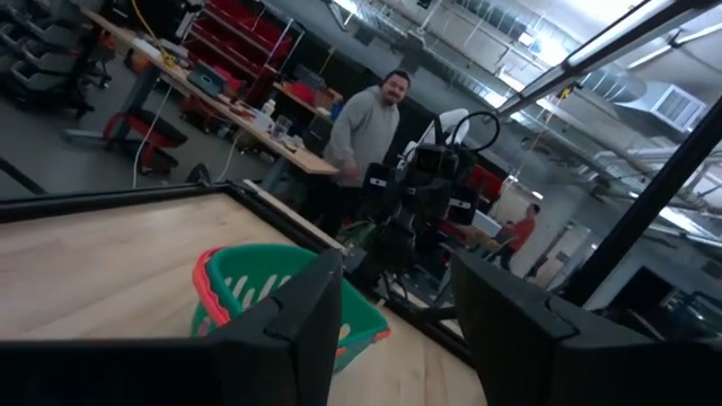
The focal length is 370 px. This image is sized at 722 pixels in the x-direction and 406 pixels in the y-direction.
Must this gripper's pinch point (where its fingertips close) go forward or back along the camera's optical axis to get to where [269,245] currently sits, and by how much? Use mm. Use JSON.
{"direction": "forward", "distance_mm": 336}

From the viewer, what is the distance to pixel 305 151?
2569mm

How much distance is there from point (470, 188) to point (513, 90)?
14.792 feet

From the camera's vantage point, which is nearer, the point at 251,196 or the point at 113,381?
the point at 113,381

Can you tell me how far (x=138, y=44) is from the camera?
231.7cm

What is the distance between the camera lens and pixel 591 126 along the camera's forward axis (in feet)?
13.990

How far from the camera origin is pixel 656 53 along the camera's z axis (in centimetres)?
315.6

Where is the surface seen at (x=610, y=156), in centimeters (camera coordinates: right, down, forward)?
(312.2, -63.7, 457.2)

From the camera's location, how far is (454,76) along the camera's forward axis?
4.723m

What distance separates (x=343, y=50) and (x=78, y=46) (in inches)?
117.73

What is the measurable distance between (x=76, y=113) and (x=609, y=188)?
5753 millimetres

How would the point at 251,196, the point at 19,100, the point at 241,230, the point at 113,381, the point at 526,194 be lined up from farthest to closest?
1. the point at 526,194
2. the point at 19,100
3. the point at 251,196
4. the point at 241,230
5. the point at 113,381

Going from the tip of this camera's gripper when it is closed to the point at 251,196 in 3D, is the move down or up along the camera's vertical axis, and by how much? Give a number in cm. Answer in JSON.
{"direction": "up", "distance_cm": 4.2}

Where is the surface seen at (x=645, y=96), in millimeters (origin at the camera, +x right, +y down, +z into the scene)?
(2678, -1046, 3428)

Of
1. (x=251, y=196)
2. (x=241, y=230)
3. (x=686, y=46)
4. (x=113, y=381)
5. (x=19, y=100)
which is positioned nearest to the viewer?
(x=113, y=381)

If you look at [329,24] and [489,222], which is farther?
[329,24]

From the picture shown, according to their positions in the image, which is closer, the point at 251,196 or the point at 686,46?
the point at 251,196

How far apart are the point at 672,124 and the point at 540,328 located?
4385 mm

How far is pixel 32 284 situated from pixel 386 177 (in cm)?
46.5

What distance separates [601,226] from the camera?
460.8 centimetres

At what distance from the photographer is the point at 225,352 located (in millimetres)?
35

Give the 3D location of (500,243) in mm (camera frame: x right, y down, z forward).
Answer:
(1044, 279, 2788)

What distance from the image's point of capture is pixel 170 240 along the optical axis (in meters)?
0.521

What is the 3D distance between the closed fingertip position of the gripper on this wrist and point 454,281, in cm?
1.7

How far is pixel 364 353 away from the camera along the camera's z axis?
1.867ft

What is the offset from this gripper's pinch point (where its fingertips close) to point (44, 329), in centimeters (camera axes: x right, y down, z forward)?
(-27.5, 8.3, 19.1)

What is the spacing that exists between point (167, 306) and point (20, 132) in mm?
2695
